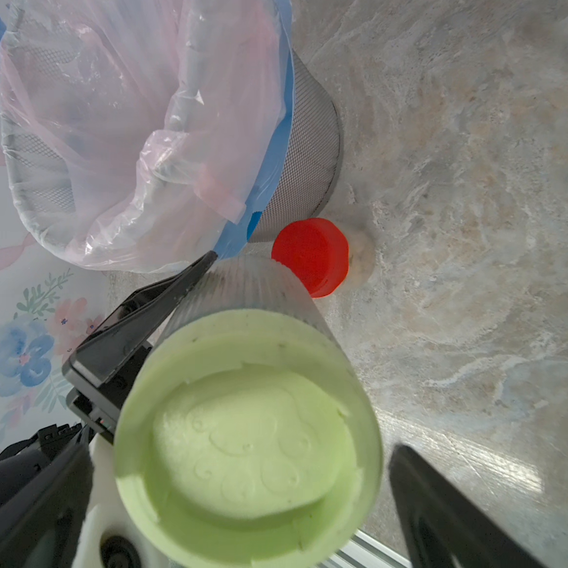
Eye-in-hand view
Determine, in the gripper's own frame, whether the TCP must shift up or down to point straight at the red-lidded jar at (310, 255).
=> down
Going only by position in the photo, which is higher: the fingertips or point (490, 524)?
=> the fingertips
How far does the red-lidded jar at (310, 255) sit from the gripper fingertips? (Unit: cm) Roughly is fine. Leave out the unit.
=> 22
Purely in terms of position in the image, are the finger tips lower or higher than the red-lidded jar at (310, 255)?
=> lower
